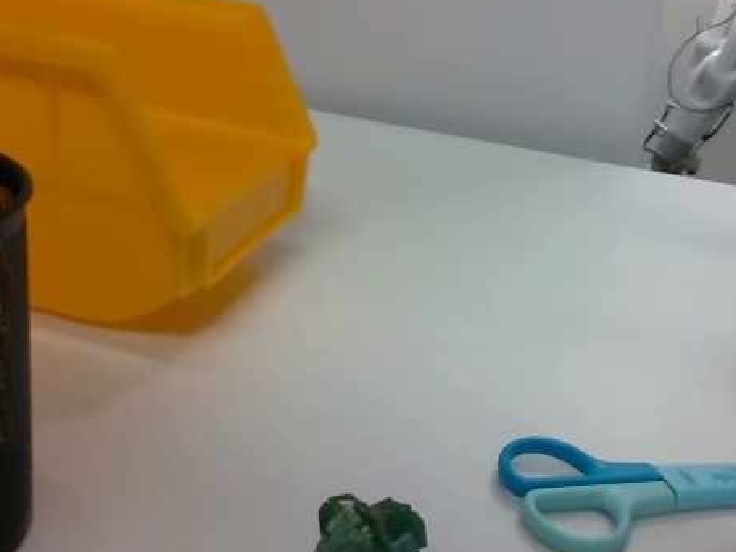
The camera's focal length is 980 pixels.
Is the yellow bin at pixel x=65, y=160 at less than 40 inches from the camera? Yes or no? yes
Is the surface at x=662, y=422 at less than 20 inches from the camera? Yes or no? yes
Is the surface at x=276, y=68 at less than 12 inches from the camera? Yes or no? no
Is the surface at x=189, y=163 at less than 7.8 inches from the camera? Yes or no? no
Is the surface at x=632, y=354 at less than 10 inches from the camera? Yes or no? no
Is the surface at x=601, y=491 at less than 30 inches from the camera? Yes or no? yes
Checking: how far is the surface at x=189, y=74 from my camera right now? 18.6 inches
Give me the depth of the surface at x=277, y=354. 15.8 inches
